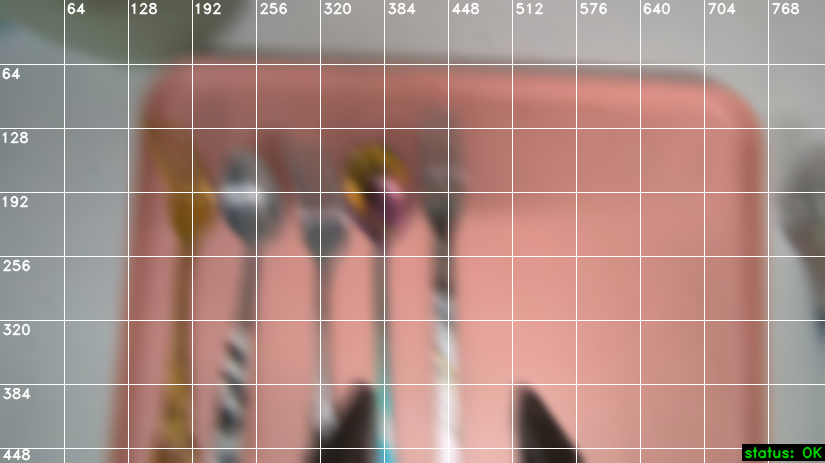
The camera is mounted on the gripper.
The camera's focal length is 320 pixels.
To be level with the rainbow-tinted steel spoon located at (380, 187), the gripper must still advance 109 mm.
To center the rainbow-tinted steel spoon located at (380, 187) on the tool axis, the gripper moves 39 mm to the left and 21 mm up.
